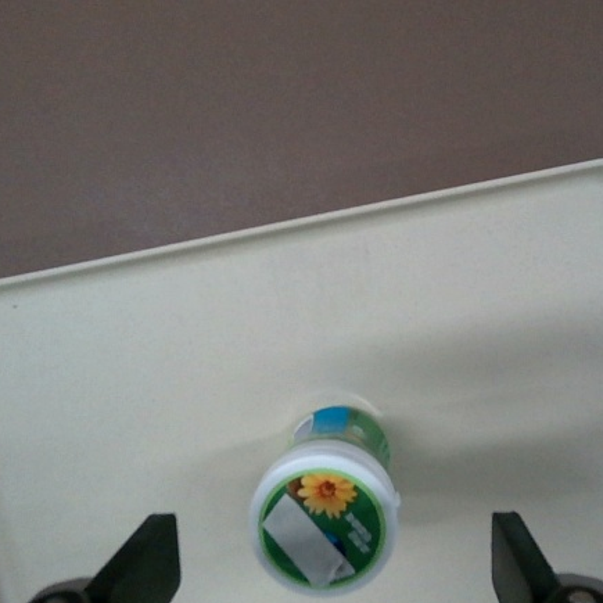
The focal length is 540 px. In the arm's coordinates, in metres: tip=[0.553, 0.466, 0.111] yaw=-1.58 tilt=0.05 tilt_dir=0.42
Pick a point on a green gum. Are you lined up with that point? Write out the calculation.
Green gum: at (325, 520)
Where the gripper would land: (346, 473)
Gap right in the picture: about -0.008 m
Gap up in the picture: about -0.018 m
Picture right, in the arm's axes = (cos(yaw), sin(yaw)) = (cos(-1.58), sin(-1.58)) = (-0.009, -1.000)
Picture up, in the arm's axes = (-sin(yaw), cos(yaw)) = (1.000, -0.009)
Move = gap right * picture right + gap up * picture up = -0.008 * (-0.009, -1.000) + (-0.018) * (1.000, -0.009) = (-0.018, 0.008) m
New position = tip + move = (0.553, 0.466) + (-0.018, 0.008) = (0.535, 0.474) m
Distance to move = sqrt((-0.018)^2 + 0.008^2) = 0.01970 m
Lined up (within 0.02 m)? 0.01970 < 0.02, so yes
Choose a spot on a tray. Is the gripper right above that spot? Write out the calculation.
Tray: at (544, 347)
Where the gripper would land: (346, 473)
Gap right in the picture: about 0.095 m
Gap up in the picture: about 0.035 m
Picture right, in the arm's axes = (cos(yaw), sin(yaw)) = (cos(-1.58), sin(-1.58)) = (-0.009, -1.000)
Picture up, in the arm's axes = (-sin(yaw), cos(yaw)) = (1.000, -0.009)
Move = gap right * picture right + gap up * picture up = 0.095 * (-0.009, -1.000) + 0.035 * (1.000, -0.009) = (0.034, -0.095) m
New position = tip + move = (0.553, 0.466) + (0.034, -0.095) = (0.587, 0.371) m
Distance to move = sqrt(0.034^2 + (-0.095)^2) = 0.101 m
Lined up (within 0.02 m)? 0.101 >= 0.02, so no
